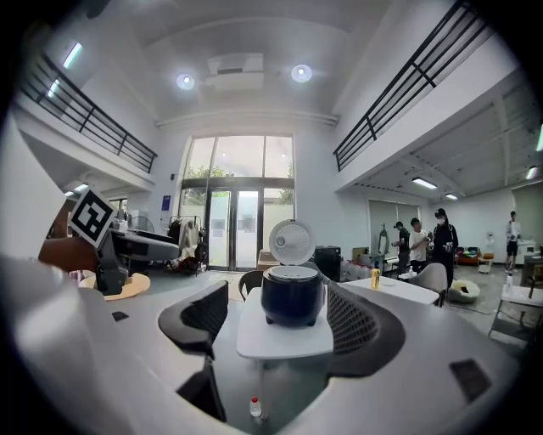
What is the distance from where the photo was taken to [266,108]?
3583 millimetres

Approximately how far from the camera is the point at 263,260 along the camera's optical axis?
3368mm

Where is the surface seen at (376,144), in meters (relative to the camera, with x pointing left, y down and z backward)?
(-2.099, -1.595, -2.010)

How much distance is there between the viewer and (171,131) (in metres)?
3.846

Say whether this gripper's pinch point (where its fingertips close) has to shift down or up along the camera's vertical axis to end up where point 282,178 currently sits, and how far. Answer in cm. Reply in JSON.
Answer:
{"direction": "up", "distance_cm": 147.2}

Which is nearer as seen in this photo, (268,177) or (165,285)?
(165,285)

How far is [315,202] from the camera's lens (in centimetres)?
391.5

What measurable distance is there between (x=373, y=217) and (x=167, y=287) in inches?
259.60

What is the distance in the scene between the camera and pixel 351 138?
311.5 centimetres

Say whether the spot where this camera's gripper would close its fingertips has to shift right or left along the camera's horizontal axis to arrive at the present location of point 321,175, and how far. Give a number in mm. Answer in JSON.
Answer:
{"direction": "right", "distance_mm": 1548}

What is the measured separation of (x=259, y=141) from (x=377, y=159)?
3.883 meters

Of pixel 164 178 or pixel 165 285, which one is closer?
pixel 165 285

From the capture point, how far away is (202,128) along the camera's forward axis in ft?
13.157

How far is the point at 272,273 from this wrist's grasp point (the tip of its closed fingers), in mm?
473

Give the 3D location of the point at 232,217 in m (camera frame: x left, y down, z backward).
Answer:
(1.382, -0.134, -4.063)

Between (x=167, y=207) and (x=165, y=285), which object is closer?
(x=165, y=285)

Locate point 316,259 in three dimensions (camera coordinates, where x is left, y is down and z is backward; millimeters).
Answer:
(-949, 860, -2750)

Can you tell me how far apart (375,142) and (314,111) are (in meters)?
2.849

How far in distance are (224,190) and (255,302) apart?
4060 millimetres

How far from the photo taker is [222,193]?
4116 millimetres

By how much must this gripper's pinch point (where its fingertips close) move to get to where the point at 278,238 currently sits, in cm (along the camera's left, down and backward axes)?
(-3.3, 5.3, -68.4)

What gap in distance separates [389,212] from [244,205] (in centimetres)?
554.5

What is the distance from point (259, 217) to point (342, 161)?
3314mm

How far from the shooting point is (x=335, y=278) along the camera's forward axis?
2733mm

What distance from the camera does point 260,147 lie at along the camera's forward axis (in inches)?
168.61
